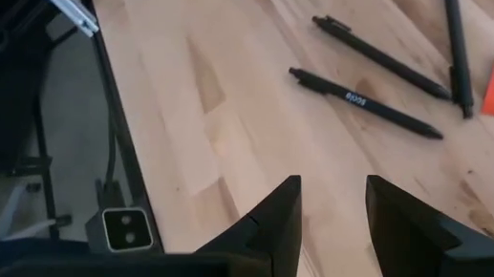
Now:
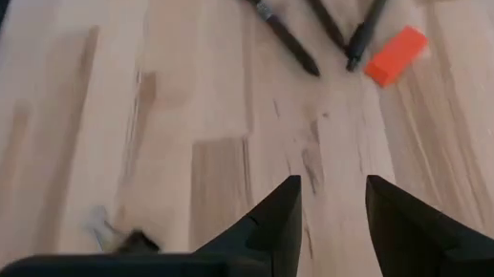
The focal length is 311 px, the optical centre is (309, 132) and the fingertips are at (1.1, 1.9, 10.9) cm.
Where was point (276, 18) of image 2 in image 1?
[372, 101]
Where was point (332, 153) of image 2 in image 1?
out of view
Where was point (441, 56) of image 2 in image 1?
out of view
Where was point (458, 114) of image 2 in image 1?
out of view
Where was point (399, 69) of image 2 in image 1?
out of view
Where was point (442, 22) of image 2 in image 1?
out of view
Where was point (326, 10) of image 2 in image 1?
[407, 67]
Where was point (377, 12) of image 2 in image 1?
[461, 48]
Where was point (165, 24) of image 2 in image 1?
[274, 150]
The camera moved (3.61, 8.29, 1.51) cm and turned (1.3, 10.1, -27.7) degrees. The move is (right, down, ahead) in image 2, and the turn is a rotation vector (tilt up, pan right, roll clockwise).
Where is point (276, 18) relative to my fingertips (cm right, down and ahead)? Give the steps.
Same point in image 1: (372, 101)
Lens distortion: small
With the camera's turn undone = (372, 101) rotated by (-1.3, -10.1, 27.7) degrees = (324, 128)
Parallax in y = 128 - 18 = 110 px
Pixels from centre = 128 - 132 = -4 px
Depth = (focal length * move down - pixels from centre * move ahead) / parallax = (311 * 8.29 - (-4) * 1.51) / 110 = (2578.19 - (-6.04)) / 110 = 2584.23 / 110 = 23.5 cm
Right of the camera = (x - centre x) * depth / focal length = (276 - 309) * 23.5 / 311 = -2.5 cm
Down from the camera = (y - centre y) * depth / focal length = (18 - 132) * 23.5 / 311 = -8.6 cm
From the fingertips = (right, down, depth) - fingertips = (-2.5, -8.6, 23.5) - (1.1, 1.9, 10.9) = (-3.6, -10.5, 12.6) cm
Between the fingers? no
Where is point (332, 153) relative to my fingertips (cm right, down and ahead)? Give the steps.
Same point in image 1: out of view, so can't triangulate
Depth by eye ~ 20.0 cm
Right of the camera = (x - centre x) * depth / focal length = (332 - 309) * 20.0 / 311 = 1.5 cm
Down from the camera = (y - centre y) * depth / focal length = (153 - 132) * 20.0 / 311 = 1.4 cm
From the fingertips = (right, down, depth) - fingertips = (1.5, 1.4, 20.0) - (1.1, 1.9, 10.9) = (0.4, -0.5, 9.1) cm
Between the fingers? no
